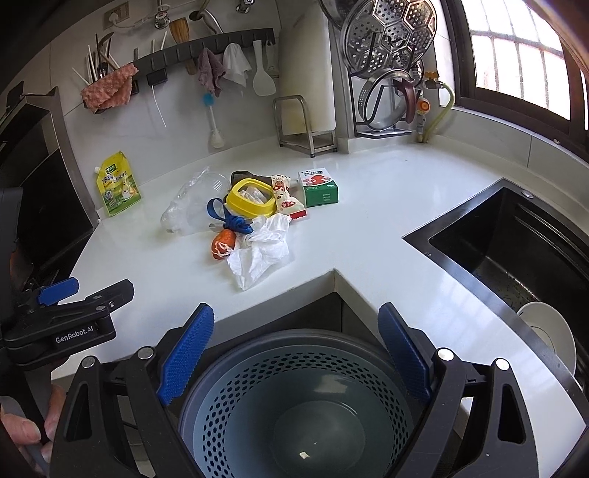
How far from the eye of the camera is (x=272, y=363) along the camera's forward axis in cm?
27.5

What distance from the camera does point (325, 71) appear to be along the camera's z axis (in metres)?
0.38

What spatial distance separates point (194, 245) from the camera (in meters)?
0.31

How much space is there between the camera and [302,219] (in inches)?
12.47

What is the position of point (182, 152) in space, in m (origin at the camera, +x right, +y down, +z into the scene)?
(-0.352, -0.306, 0.589)

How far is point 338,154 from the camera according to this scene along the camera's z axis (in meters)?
0.54

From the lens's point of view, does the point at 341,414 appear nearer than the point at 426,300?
No

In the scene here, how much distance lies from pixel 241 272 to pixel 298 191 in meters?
0.18

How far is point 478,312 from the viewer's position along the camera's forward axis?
0.15 metres

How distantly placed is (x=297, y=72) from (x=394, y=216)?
0.47 metres

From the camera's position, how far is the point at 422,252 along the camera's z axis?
8.98 inches

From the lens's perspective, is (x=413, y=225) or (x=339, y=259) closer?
(x=339, y=259)

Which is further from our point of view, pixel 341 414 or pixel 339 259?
pixel 341 414

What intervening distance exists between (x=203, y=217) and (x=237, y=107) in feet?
1.58

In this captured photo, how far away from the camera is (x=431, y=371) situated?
0.06 meters

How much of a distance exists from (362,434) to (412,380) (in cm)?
38.5

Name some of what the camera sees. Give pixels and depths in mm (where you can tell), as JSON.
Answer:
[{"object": "white dish", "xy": [548, 331]}, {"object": "bin", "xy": [294, 411], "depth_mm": 363}]

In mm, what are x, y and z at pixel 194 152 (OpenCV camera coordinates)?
(-314, -306, 609)
